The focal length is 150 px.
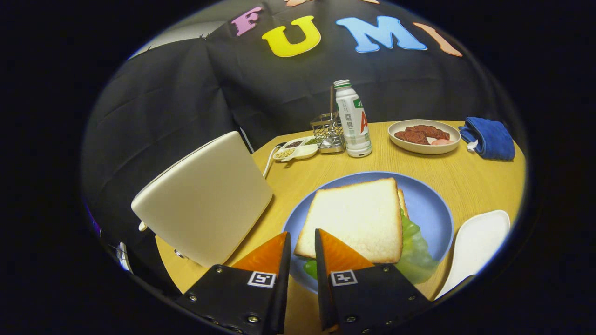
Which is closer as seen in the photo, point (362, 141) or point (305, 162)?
point (362, 141)

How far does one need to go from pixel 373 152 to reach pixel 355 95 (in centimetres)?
16.9

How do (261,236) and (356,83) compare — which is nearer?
(261,236)

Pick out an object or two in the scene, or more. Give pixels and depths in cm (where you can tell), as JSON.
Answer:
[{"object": "plate", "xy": [433, 204]}, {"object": "greens", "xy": [415, 251], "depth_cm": 10.0}]

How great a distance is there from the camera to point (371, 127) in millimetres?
532

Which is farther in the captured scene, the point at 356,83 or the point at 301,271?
the point at 356,83

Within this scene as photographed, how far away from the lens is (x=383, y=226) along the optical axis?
127mm

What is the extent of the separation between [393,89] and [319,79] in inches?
13.20

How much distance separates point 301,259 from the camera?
0.483 feet

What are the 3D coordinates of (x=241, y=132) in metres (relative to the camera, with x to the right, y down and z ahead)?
(-0.438, -0.339, 1.001)

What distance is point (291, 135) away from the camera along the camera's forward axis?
745 mm

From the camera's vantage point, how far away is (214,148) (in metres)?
0.192

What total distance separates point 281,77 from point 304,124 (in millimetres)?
324

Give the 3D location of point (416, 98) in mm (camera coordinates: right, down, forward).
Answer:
(481, -363, 425)

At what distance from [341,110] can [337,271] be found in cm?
33.4

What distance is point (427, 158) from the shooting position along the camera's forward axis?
0.257 meters

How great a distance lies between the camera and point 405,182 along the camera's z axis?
19.3 centimetres

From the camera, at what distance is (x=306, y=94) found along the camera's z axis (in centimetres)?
64.2
